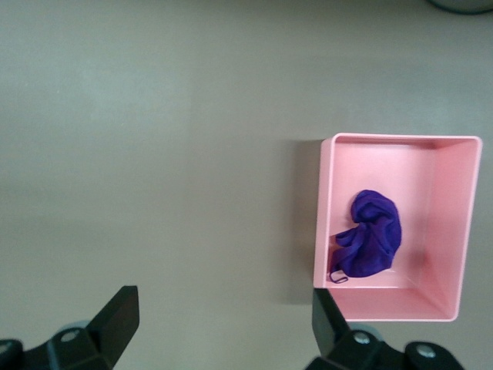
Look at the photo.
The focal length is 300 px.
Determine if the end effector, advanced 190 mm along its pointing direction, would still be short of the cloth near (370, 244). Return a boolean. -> true
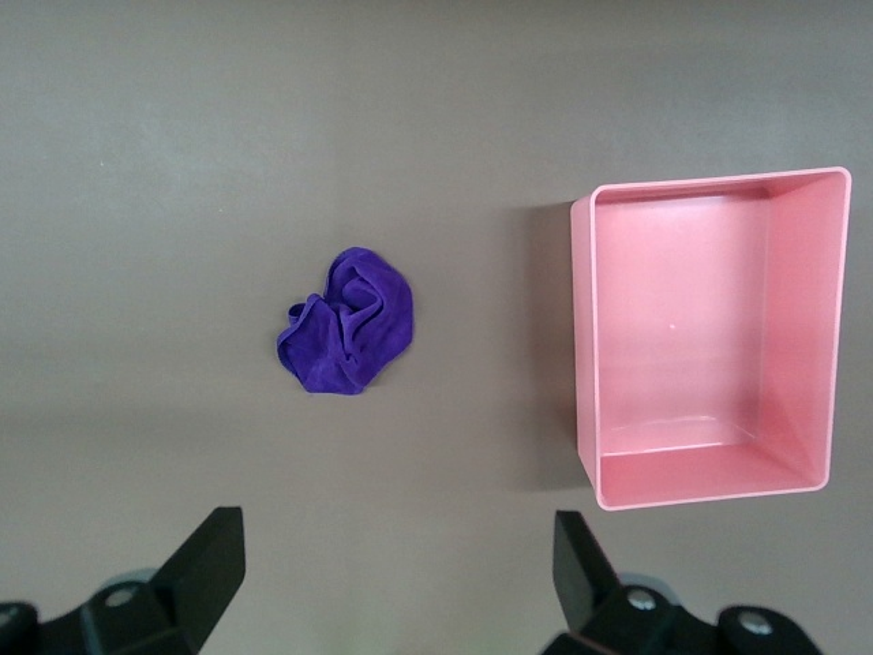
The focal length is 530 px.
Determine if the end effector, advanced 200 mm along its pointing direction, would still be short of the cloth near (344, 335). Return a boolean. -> true
